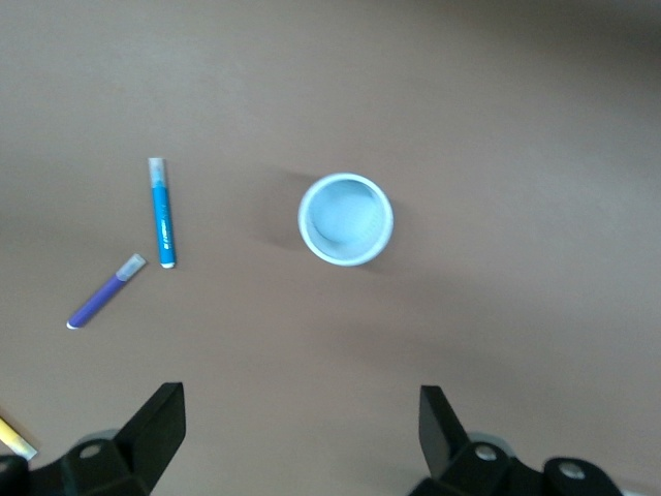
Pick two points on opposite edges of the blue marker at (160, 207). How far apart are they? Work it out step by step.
Real size ~ 13.1 cm
Opposite edges: (155, 158), (168, 267)
Apparent size = sqrt((168 - 155)**2 + (267 - 158)**2) = 110 px
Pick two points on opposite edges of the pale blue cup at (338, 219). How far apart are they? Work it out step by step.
Real size ~ 9.3 cm
Opposite edges: (298, 219), (392, 219)
Apparent size = 392 - 298 = 94 px
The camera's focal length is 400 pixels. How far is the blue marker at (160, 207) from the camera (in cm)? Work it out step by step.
Distance from the camera = focal length * real size / apparent size = 400 * 13.1 / 110 = 47.6 cm
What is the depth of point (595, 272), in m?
0.507
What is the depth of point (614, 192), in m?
0.487
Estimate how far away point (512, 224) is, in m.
0.494
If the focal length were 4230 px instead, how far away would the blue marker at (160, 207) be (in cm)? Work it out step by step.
Distance from the camera = focal length * real size / apparent size = 4230 * 13.1 / 110 = 503.8 cm
